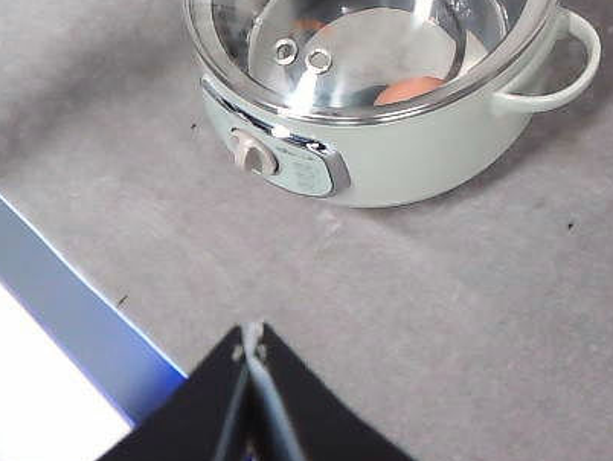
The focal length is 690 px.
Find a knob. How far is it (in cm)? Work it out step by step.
Location: (250, 154)
Edge pixels: (232, 142), (275, 173)
Apparent size = √((275 - 232)² + (173 - 142)²) = 53 px
Real size ≈ 3.7 cm
Depth = focal length × real size / apparent size = 690 × 3.7 / 53 = 48.2 cm
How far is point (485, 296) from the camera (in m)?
0.472
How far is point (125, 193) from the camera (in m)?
0.571
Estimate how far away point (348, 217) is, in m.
0.518
